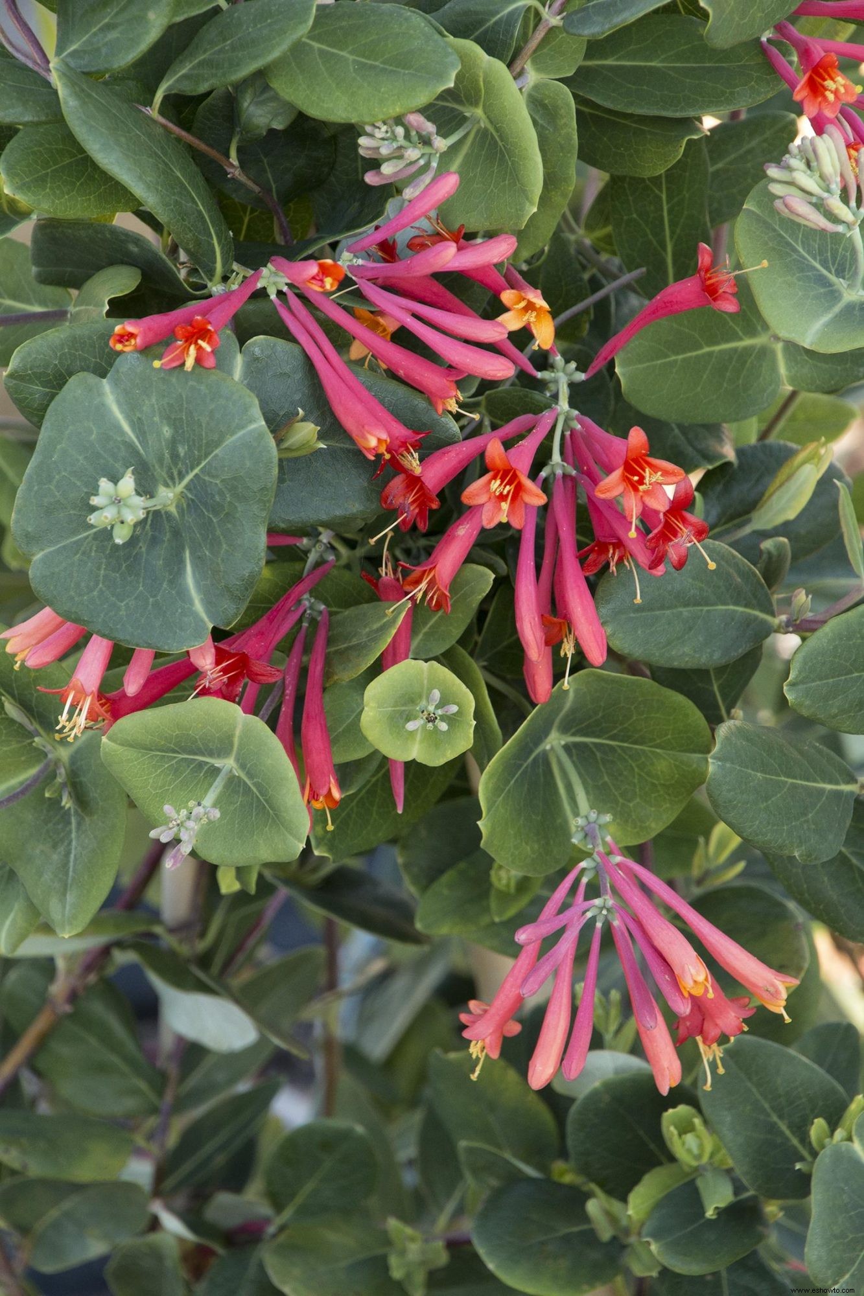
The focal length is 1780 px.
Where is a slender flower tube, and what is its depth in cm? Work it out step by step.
Pixel: (318, 729)
Opposite edges: (323, 608), (328, 831)
Apparent size = √((328 − 323)² + (831 − 608)²) = 223 px
True size ≈ 4.3 cm
Distance = focal length × true size ÷ apparent size = 1780 × 4.3 ÷ 223 = 34.3 cm
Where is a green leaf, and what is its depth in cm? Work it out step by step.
Pixel: (170, 538)
Opposite edges: (129, 641), (170, 372)
Apparent size = √((170 − 129)² + (641 − 372)²) = 272 px
True size ≈ 4.8 cm
Distance = focal length × true size ÷ apparent size = 1780 × 4.8 ÷ 272 = 31.4 cm
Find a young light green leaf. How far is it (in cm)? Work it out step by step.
Pixel: (196, 764)
Opposite edges: (121, 720), (305, 837)
Apparent size = √((305 − 121)² + (837 − 720)²) = 218 px
True size ≈ 4.0 cm
Distance = focal length × true size ÷ apparent size = 1780 × 4.0 ÷ 218 = 32.7 cm
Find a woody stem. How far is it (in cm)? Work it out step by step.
Pixel: (227, 168)
Opposite edges: (137, 104), (293, 240)
Apparent size = √((293 − 137)² + (240 − 104)²) = 207 px
True size ≈ 4.0 cm
Distance = focal length × true size ÷ apparent size = 1780 × 4.0 ÷ 207 = 34.4 cm
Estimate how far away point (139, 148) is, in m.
0.32
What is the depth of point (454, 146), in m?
0.34
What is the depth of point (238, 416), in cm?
30.8
